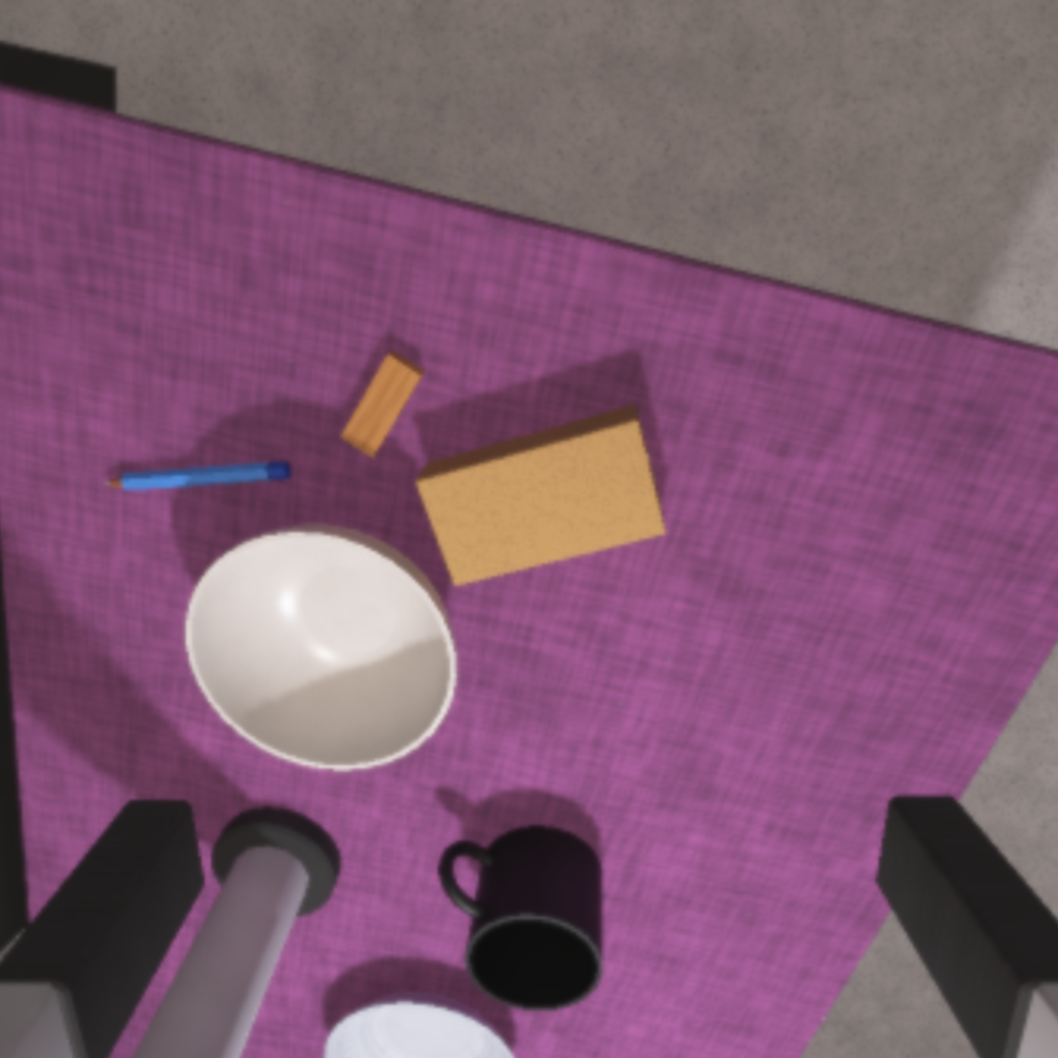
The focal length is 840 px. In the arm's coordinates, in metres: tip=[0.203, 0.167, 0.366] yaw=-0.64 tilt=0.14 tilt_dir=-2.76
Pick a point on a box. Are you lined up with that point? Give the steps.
Box: pixel (543, 495)
Going straight down, the gripper lands at: (582, 374)
Offset right in the picture ≈ -0.018 m
Offset up in the picture ≈ -0.055 m
Picture right, in the arm's axes = (cos(yaw), sin(yaw)) = (cos(-0.64), sin(-0.64)) = (0.802, -0.597)
Picture up, in the arm's axes = (-sin(yaw), cos(yaw)) = (0.597, 0.802)
Move = offset right * picture right + offset up * picture up = -0.018 * (0.802, -0.597) + (-0.055) * (0.597, 0.802) = (-0.047, -0.033) m
New position = tip + move = (0.203, 0.167) + (-0.047, -0.033) = (0.156, 0.134) m
Length of the move = sqrt((-0.047)^2 + (-0.033)^2) = 0.057 m
Lined up (within 0.02 m)? 0.057 >= 0.02, so no
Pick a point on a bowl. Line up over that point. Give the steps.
Bowl: pixel (322, 647)
Going straight down, the gripper lands at: (582, 374)
Offset right in the picture ≈ -0.156 m
Offset up in the picture ≈ -0.166 m
Picture right, in the arm's axes = (cos(yaw), sin(yaw)) = (cos(-0.64), sin(-0.64)) = (0.802, -0.597)
Picture up, in the arm's axes = (-sin(yaw), cos(yaw)) = (0.597, 0.802)
Move = offset right * picture right + offset up * picture up = -0.156 * (0.802, -0.597) + (-0.166) * (0.597, 0.802) = (-0.224, -0.040) m
New position = tip + move = (0.203, 0.167) + (-0.224, -0.040) = (-0.021, 0.127) m
Length of the move = sqrt((-0.224)^2 + (-0.040)^2) = 0.228 m
Lined up before moving (within 0.02 m)? 0.228 >= 0.02, so no
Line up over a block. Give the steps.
Block: pixel (382, 404)
Going straight down, the gripper lands at: (582, 374)
Offset right in the picture ≈ -0.103 m
Offset up in the picture ≈ -0.013 m
Picture right, in the arm's axes = (cos(yaw), sin(yaw)) = (cos(-0.64), sin(-0.64)) = (0.802, -0.597)
Picture up, in the arm's axes = (-sin(yaw), cos(yaw)) = (0.597, 0.802)
Move = offset right * picture right + offset up * picture up = -0.103 * (0.802, -0.597) + (-0.013) * (0.597, 0.802) = (-0.090, 0.051) m
New position = tip + move = (0.203, 0.167) + (-0.090, 0.051) = (0.113, 0.218) m
Length of the move = sqrt((-0.090)^2 + 0.051^2) = 0.103 m
Lined up before moving (within 0.02 m)? 0.103 >= 0.02, so no
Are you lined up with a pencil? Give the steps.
Pencil: pixel (203, 477)
Going straight down, the gripper lands at: (582, 374)
Offset right in the picture ≈ -0.210 m
Offset up in the picture ≈ -0.055 m
Picture right, in the arm's axes = (cos(yaw), sin(yaw)) = (cos(-0.64), sin(-0.64)) = (0.802, -0.597)
Picture up, in the arm's axes = (-sin(yaw), cos(yaw)) = (0.597, 0.802)
Move = offset right * picture right + offset up * picture up = -0.210 * (0.802, -0.597) + (-0.055) * (0.597, 0.802) = (-0.201, 0.081) m
New position = tip + move = (0.203, 0.167) + (-0.201, 0.081) = (0.002, 0.248) m
Length of the move = sqrt((-0.201)^2 + 0.081^2) = 0.217 m
Lined up (within 0.02 m)? 0.217 >= 0.02, so no
